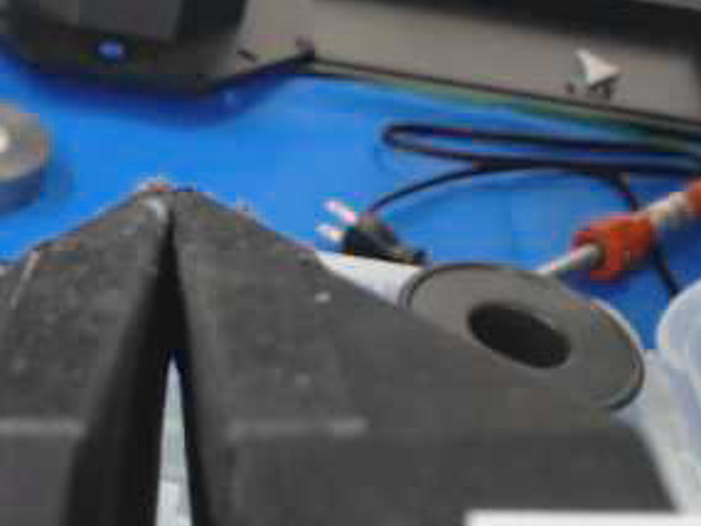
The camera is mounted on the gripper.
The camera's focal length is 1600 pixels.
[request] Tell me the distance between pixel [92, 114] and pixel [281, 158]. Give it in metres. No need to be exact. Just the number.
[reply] 0.09
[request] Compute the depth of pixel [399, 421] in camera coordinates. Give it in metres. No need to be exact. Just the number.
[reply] 0.09
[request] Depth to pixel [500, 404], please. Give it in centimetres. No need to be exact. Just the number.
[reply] 9
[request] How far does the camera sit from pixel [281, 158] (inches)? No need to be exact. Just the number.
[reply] 29
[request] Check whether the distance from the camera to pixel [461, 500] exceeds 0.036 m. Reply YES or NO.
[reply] YES
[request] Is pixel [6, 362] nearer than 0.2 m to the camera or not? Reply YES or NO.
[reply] YES
